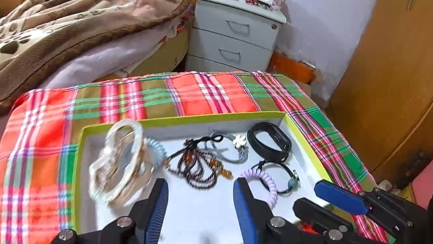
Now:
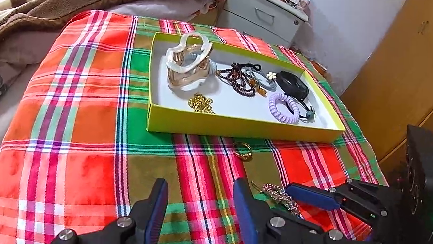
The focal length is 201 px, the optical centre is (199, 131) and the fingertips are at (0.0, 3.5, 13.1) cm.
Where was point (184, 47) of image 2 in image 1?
[110, 154]
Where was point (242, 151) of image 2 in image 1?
out of view
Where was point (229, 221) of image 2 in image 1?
out of view
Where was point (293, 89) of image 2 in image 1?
[269, 152]
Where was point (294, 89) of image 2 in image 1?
[271, 152]
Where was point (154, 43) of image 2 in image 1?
[86, 139]
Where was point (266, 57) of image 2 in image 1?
[232, 109]
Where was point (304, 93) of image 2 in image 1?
[284, 153]
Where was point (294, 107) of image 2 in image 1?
[269, 184]
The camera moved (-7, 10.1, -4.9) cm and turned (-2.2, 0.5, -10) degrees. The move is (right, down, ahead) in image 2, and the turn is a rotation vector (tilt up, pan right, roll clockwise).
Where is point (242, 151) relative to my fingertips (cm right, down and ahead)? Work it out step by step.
Match in image 1: out of view, so can't triangulate
Estimated depth ≈ 20.3 cm
Right of the camera = (x - centre x) * depth / focal length = (242 - 199) * 20.3 / 201 = 4.3 cm
Down from the camera = (y - centre y) * depth / focal length = (151 - 131) * 20.3 / 201 = 2.0 cm
From the fingertips = (right, down, depth) - fingertips = (4.3, 2.0, 20.3) - (0.0, 3.5, 13.1) = (4.3, -1.5, 7.2) cm
If I closed now, would that point be between the fingertips? no
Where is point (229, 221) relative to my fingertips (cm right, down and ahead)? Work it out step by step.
Match in image 1: out of view, so can't triangulate
Estimated depth ≈ 15.3 cm
Right of the camera ≈ 2.4 cm
Down from the camera ≈ 7.4 cm
From the fingertips = (right, down, depth) - fingertips = (2.4, 7.4, 15.3) - (0.0, 3.5, 13.1) = (2.4, 3.9, 2.2) cm
If I closed now, would that point be between the fingertips? no
